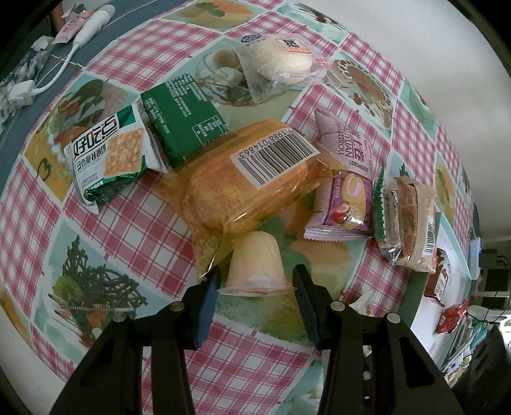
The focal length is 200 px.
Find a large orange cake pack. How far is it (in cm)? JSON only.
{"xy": [252, 179], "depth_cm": 9.6}
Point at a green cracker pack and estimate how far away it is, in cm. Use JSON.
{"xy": [110, 156], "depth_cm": 9.3}
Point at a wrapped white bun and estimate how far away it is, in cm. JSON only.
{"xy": [281, 61], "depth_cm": 12.3}
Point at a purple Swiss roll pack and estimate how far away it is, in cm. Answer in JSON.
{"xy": [343, 182], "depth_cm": 12.2}
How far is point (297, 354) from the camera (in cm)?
13.6
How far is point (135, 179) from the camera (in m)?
0.121
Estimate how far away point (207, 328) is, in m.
0.081
